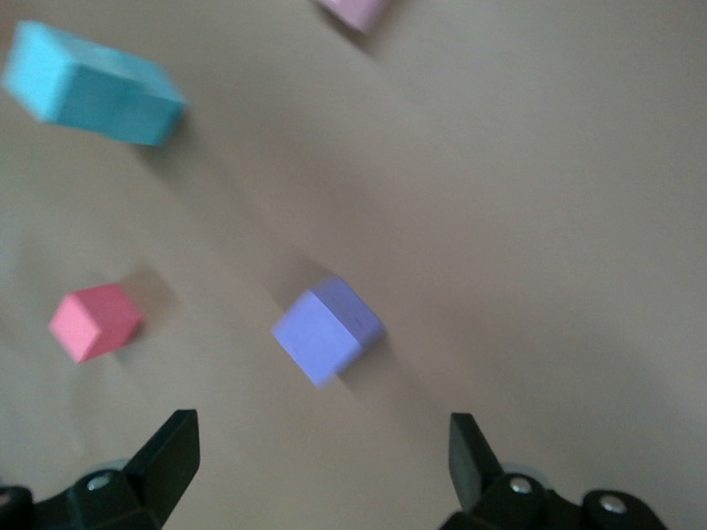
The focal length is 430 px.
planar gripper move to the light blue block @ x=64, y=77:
Left 22.5 centimeters; up 19.1 centimeters.
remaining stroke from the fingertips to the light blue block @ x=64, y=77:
20.6 centimeters.
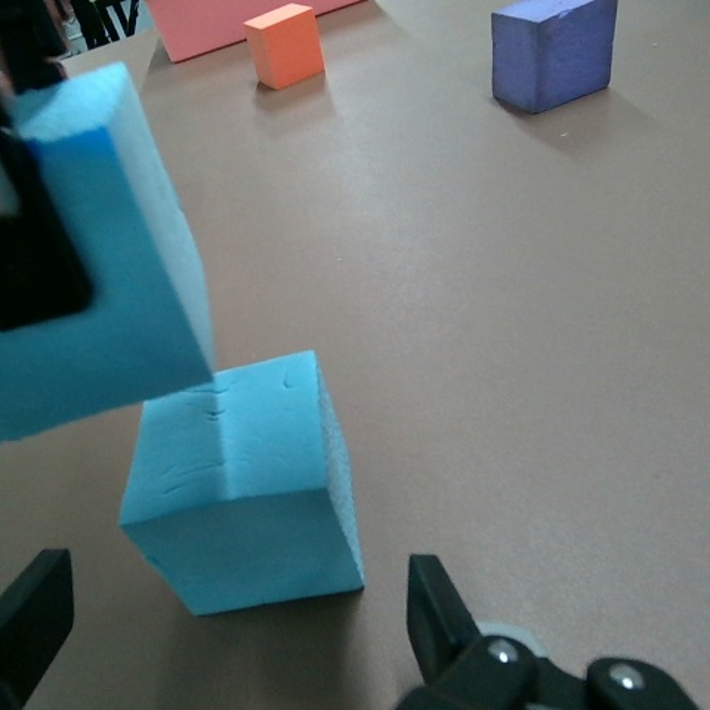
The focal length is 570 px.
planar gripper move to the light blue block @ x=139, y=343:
Left 2.3 centimeters; up 6.6 centimeters.
